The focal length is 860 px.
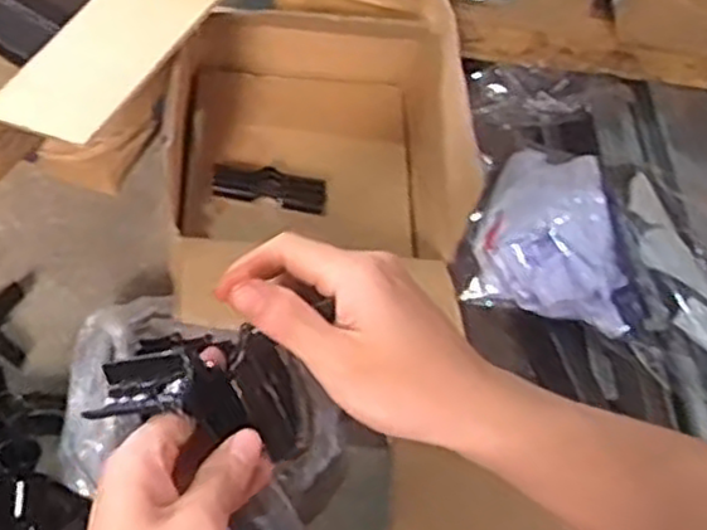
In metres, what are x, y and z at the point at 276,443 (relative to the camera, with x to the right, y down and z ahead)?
(-0.042, 0.088, 0.438)

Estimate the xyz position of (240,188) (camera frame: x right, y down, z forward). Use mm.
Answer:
(-137, -91, 991)

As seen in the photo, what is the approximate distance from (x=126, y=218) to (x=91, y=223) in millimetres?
43

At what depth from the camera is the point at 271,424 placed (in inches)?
17.16

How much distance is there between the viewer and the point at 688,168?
1.109 metres

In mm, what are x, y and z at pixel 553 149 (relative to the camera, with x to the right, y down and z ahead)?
(235, -147, 1111)

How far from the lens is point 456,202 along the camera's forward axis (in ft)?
2.879

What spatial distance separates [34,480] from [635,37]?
81.6 cm

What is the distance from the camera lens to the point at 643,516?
42.8cm

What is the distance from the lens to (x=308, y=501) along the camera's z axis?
84.4cm

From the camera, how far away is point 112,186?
999mm

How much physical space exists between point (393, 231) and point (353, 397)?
612 mm

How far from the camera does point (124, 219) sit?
100.1 centimetres

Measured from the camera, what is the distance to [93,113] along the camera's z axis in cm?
71.2

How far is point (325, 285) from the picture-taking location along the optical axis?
16.70 inches

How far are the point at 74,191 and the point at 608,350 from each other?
2.055 ft

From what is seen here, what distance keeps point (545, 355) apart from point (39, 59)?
627 millimetres
